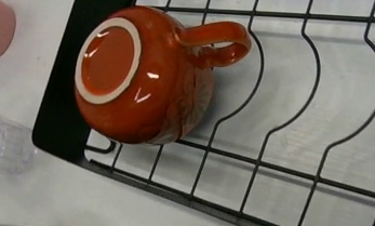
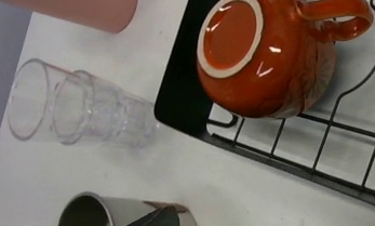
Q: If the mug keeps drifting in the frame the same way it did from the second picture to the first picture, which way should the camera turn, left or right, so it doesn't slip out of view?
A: left
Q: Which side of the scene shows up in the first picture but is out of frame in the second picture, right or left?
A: right
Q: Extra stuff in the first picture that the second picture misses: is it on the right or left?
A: right
